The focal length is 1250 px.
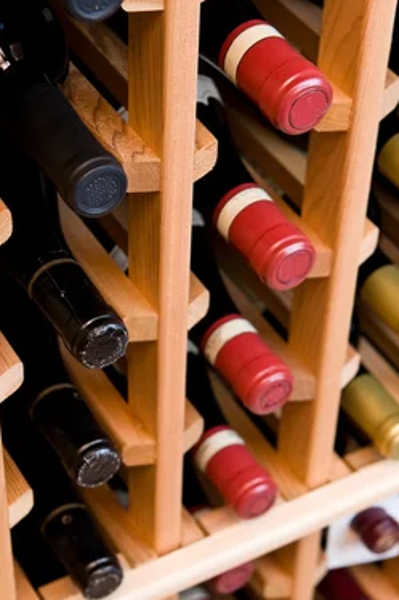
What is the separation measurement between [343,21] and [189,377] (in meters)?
0.34

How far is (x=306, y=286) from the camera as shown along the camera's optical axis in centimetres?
85

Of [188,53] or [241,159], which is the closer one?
[188,53]

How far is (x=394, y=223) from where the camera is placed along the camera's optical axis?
989 mm

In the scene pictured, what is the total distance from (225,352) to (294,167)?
0.13m

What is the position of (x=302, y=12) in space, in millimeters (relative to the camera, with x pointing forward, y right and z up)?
(825, 67, 187)

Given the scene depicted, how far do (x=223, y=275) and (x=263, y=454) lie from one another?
143 millimetres

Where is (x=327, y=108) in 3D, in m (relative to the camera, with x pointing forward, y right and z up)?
(0.71, 0.07, 0.11)

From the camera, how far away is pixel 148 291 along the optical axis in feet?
2.49

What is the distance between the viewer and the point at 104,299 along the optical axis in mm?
749

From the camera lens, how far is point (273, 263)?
75 cm

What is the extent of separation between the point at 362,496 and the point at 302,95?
1.20 feet

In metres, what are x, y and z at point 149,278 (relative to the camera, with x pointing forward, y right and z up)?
(0.75, -0.03, 0.01)

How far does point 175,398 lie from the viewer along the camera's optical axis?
80 cm

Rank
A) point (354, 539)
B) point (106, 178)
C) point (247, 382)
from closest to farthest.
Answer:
1. point (106, 178)
2. point (247, 382)
3. point (354, 539)

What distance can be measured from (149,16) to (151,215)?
122 mm

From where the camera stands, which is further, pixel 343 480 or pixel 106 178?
pixel 343 480

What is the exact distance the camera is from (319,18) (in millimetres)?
823

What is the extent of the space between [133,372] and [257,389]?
0.26 ft

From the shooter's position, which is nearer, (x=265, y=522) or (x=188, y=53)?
(x=188, y=53)

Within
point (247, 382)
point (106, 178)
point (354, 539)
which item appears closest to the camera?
point (106, 178)

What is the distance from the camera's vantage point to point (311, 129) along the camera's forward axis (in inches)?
28.8

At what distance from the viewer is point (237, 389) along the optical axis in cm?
82
